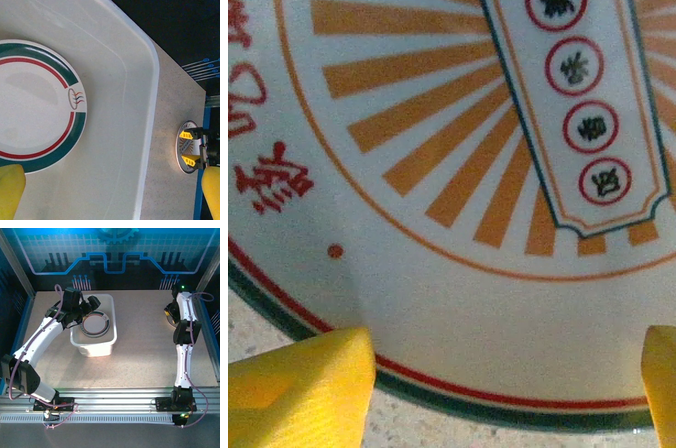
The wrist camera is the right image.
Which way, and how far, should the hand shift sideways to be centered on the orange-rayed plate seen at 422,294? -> 0.8 inches to the left
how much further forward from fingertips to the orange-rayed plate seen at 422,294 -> About 0.4 inches
